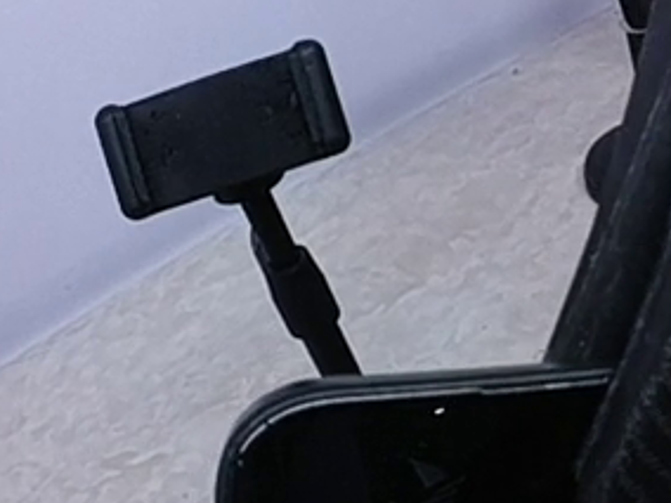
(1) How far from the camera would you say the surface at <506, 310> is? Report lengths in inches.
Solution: 18.9 inches
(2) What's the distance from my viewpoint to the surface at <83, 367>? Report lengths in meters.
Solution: 0.600 meters
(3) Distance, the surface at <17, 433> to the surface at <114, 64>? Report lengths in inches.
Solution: 11.6 inches
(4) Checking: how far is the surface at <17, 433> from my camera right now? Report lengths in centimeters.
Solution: 56.4 centimeters
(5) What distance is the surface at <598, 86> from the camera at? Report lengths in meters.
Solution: 0.669 meters
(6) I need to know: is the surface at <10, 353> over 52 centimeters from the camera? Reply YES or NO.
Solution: YES
